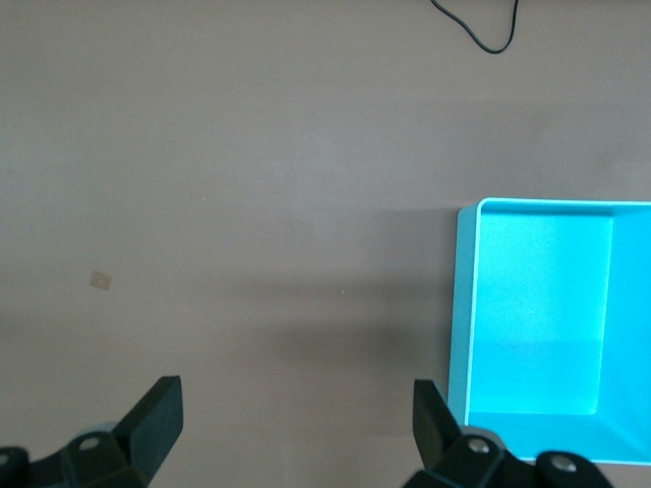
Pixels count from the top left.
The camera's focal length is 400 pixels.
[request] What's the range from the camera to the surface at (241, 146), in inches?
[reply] About 21.9in from the camera.
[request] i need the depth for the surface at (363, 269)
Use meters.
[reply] About 0.568m from the camera.
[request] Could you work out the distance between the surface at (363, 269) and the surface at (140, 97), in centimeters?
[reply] About 40.1cm, straight-line.
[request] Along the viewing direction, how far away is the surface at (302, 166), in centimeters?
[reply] Roughly 55.8cm.
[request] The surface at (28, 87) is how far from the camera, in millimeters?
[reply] It's roughly 554mm from the lens.
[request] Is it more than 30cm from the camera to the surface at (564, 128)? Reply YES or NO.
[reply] YES
